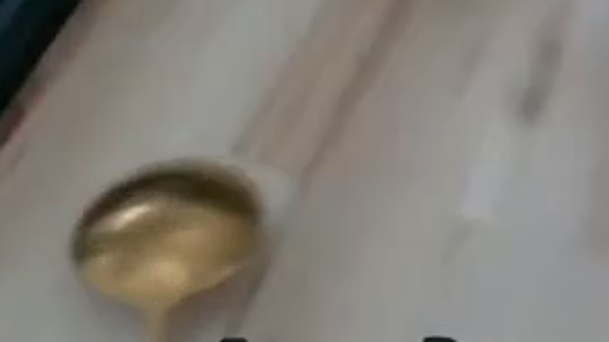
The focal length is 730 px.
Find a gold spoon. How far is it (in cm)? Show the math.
Position in the image: (169, 229)
Opposite edges: (89, 205), (207, 288)
Size in the image = sqrt((207 - 89)^2 + (288 - 205)^2) = 144 px
Actual size: about 3.8 cm
Distance = focal length * actual size / size in the image = 730 * 3.8 / 144 = 19.3 cm
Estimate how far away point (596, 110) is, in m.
0.196
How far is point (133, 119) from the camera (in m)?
0.213
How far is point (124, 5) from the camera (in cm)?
23.2
